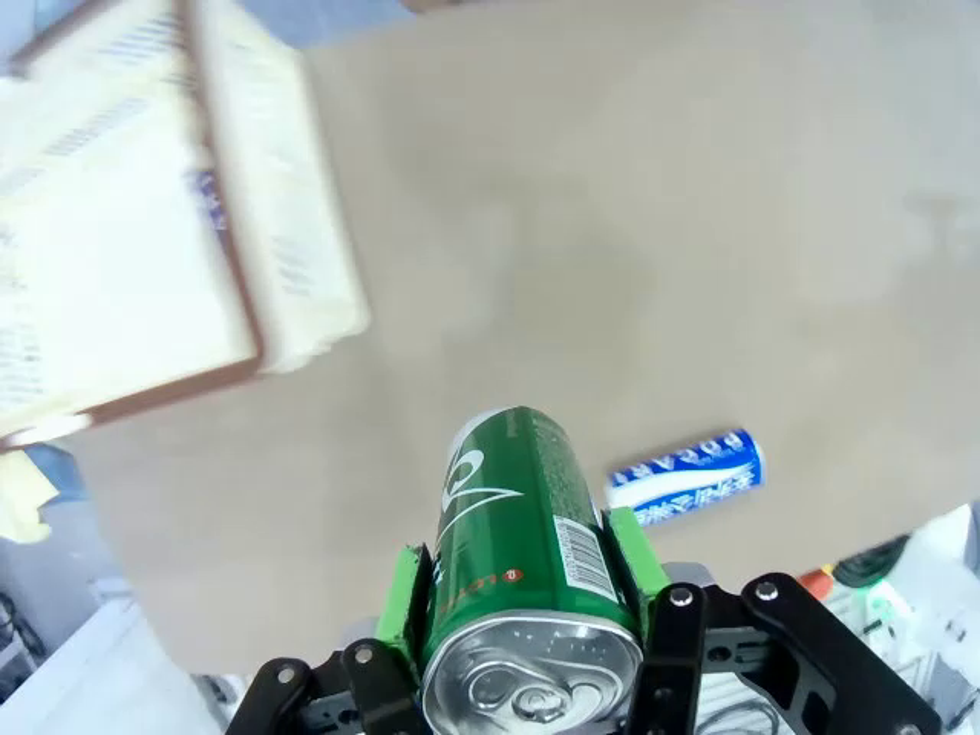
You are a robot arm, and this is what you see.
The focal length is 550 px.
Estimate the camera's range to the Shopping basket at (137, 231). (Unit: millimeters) 425 millimeters
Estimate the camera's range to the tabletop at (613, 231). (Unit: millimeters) 429 millimeters
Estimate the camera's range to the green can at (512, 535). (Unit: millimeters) 119 millimeters
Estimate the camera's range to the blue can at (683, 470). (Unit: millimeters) 444 millimeters
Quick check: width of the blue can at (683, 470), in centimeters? 5.4 centimeters
